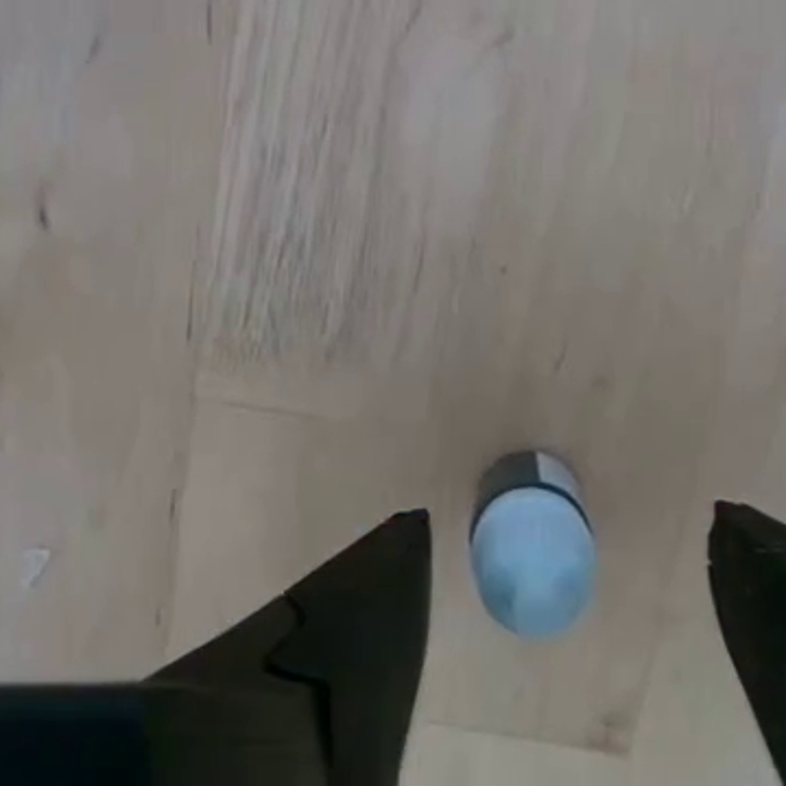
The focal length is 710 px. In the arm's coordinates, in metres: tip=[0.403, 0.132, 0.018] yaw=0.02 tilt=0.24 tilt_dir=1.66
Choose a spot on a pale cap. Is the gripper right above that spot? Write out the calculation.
Pale cap: pixel (529, 542)
Where the gripper would land: (564, 523)
Gap right in the picture: about -0.006 m
Gap up in the picture: about 0.003 m
Picture right, in the arm's axes = (cos(yaw), sin(yaw)) = (cos(0.02), sin(0.02)) = (1.000, 0.020)
Picture up, in the arm's axes = (-sin(yaw), cos(yaw)) = (-0.020, 1.000)
Move = gap right * picture right + gap up * picture up = -0.006 * (1.000, 0.020) + 0.003 * (-0.020, 1.000) = (-0.006, 0.003) m
New position = tip + move = (0.403, 0.132) + (-0.006, 0.003) = (0.397, 0.135) m
Distance to move = sqrt((-0.006)^2 + 0.003^2) = 0.007 m
Lined up (within 0.02 m)? 0.007 < 0.02, so yes
